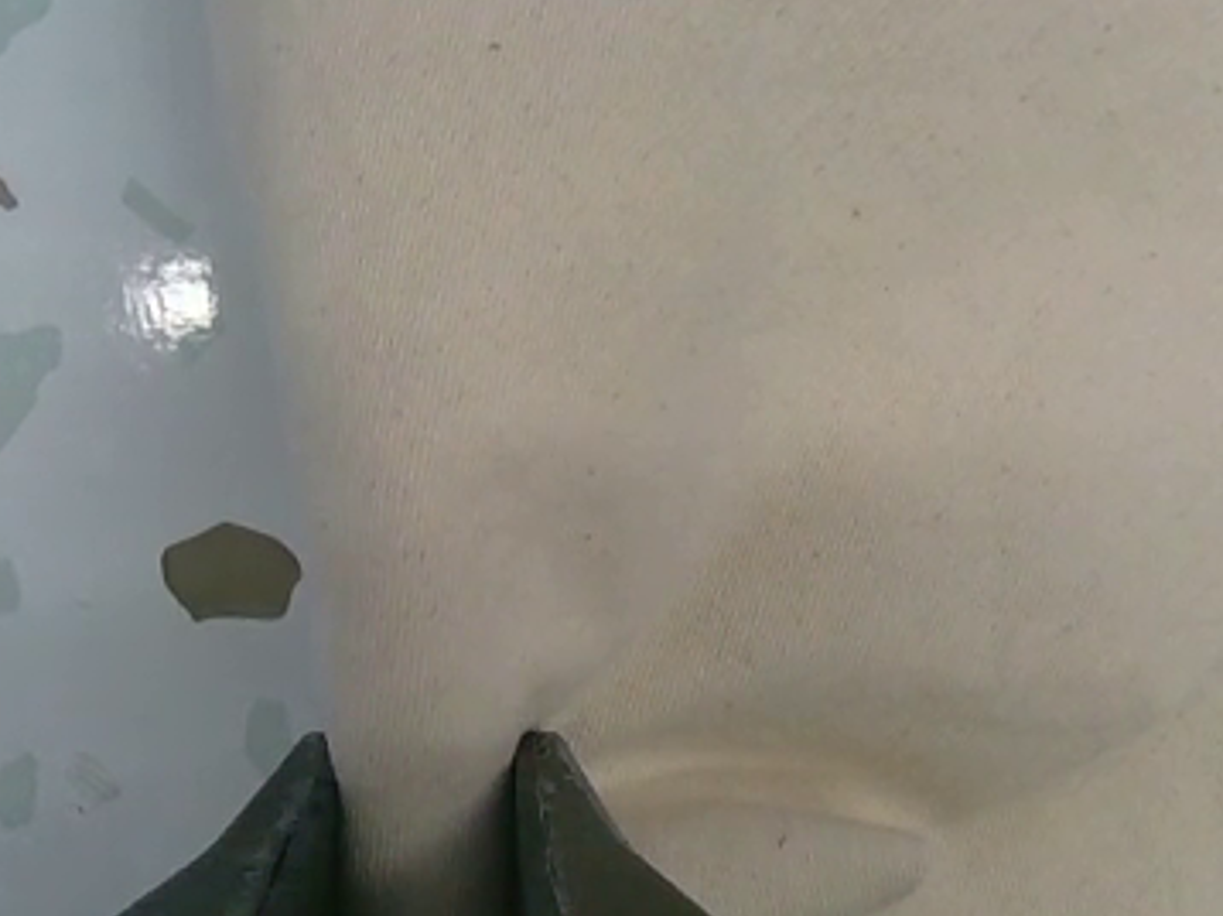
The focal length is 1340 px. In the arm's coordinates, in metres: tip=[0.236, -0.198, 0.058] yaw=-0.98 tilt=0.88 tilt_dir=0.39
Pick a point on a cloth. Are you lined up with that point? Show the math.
Cloth: pixel (920, 203)
Where the gripper would land, going straight down: (440, 757)
Offset right in the image ≈ 0.065 m
Offset up in the image ≈ 0.068 m
Image right, in the arm's axes = (cos(yaw), sin(yaw)) = (cos(-0.98), sin(-0.98)) = (0.557, -0.830)
Image up, in the arm's axes = (-sin(yaw), cos(yaw)) = (0.830, 0.557)
Move = offset right × image right + offset up × image up = 0.065 × (0.557, -0.830) + 0.068 × (0.830, 0.557) = (0.093, -0.016) m
Goal = tip + move = (0.236, -0.198) + (0.093, -0.016) = (0.329, -0.214) m
Length of the move = √(0.093² + (-0.016)²) = 0.094 m
Lined up (within 0.02 m)? 0.094 ≥ 0.02, so no
